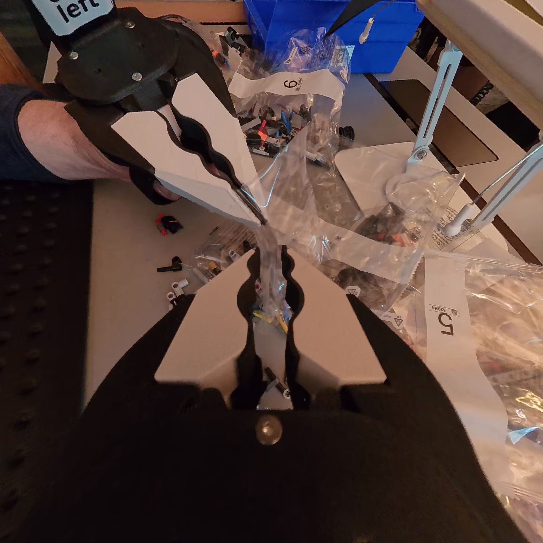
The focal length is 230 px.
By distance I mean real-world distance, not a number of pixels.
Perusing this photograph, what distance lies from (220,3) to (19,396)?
2.438ft

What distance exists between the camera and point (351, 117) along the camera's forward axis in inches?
15.73

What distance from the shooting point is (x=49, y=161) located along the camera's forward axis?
0.230 m

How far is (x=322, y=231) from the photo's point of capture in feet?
0.878

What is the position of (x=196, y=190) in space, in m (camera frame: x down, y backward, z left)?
(-0.045, -0.127, 0.042)

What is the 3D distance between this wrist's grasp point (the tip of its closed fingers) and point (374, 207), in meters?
0.216

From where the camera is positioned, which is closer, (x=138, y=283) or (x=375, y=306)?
(x=375, y=306)

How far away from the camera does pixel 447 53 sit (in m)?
0.227

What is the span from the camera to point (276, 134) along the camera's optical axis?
13.07 inches

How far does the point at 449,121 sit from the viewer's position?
42.0 cm

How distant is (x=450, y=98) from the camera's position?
45.7cm

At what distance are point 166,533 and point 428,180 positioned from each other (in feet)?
1.220

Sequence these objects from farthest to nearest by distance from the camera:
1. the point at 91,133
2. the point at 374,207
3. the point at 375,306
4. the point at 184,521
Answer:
the point at 374,207
the point at 375,306
the point at 91,133
the point at 184,521

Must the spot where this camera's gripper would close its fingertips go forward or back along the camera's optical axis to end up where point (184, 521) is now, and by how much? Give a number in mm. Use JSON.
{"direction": "back", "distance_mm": 115}

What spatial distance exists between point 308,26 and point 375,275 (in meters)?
0.440

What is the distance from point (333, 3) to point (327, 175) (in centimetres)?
28.6

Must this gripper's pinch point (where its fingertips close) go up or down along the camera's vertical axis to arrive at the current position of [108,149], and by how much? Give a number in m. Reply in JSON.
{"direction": "up", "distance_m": 0.054}

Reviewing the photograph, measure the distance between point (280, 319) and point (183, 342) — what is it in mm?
149

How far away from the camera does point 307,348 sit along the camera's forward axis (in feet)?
0.236

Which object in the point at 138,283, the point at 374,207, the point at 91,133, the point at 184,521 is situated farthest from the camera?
the point at 374,207

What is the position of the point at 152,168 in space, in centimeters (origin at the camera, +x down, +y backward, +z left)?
(-5.7, -12.6, 6.6)

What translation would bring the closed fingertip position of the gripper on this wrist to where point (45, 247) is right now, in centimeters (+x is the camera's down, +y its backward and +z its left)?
(-0.9, -7.1, 22.3)

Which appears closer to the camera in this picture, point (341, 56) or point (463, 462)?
point (463, 462)

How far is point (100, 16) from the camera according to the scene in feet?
0.451

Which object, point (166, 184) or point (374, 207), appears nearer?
point (166, 184)

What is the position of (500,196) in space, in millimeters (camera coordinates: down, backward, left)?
(-71, -217, -218)

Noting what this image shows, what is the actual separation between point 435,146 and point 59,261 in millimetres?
547
